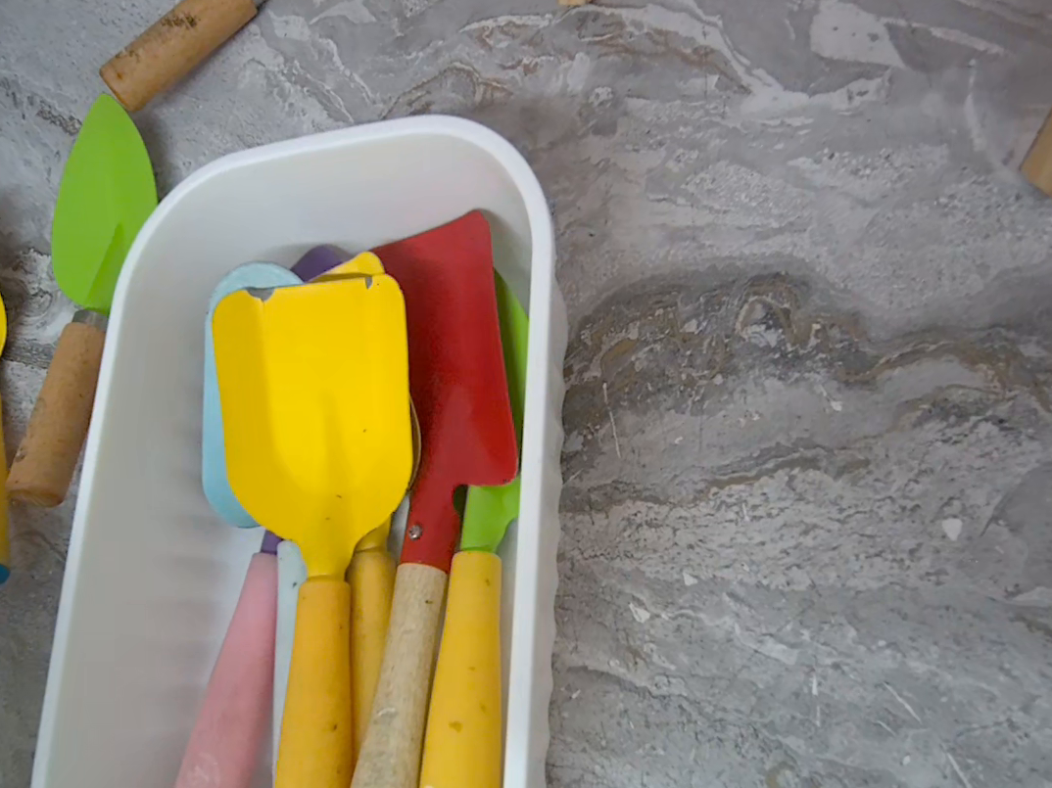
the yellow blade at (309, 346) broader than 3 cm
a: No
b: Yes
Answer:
b: Yes
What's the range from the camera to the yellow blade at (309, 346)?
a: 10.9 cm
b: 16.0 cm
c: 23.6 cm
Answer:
c: 23.6 cm
